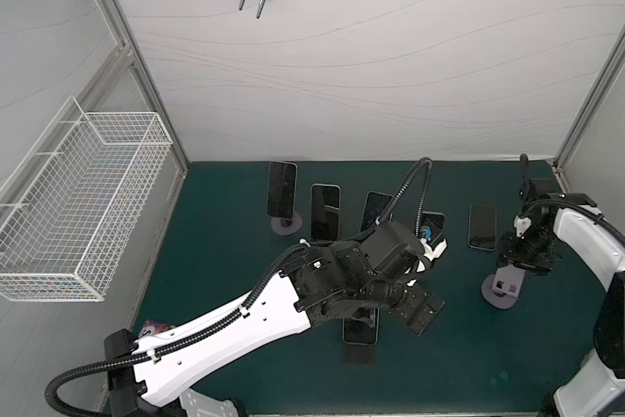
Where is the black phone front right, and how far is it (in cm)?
(483, 219), 110.3 cm
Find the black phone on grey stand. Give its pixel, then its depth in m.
(380, 202), 0.974 m
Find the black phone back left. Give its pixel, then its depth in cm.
(283, 204), 102.8 cm
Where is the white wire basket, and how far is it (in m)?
(57, 234), 0.687 m
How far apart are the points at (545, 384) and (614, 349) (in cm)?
39.8
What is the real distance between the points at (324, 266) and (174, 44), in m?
0.790
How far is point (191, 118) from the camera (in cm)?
112.7
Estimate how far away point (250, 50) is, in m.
0.983
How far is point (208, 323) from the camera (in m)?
0.432
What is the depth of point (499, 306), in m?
0.931
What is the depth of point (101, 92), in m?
0.825
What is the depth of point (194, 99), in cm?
108.2
